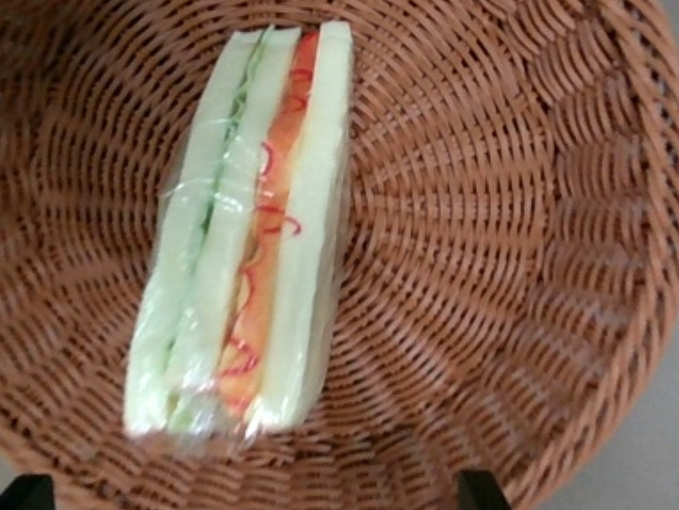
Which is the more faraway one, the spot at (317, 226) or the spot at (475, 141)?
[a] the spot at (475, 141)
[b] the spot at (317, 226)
[a] the spot at (475, 141)
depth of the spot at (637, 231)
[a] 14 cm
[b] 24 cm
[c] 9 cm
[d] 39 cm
[b] 24 cm
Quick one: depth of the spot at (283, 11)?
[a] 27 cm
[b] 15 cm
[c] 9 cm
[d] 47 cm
[a] 27 cm
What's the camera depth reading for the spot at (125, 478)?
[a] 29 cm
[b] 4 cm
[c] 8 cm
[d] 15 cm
[a] 29 cm
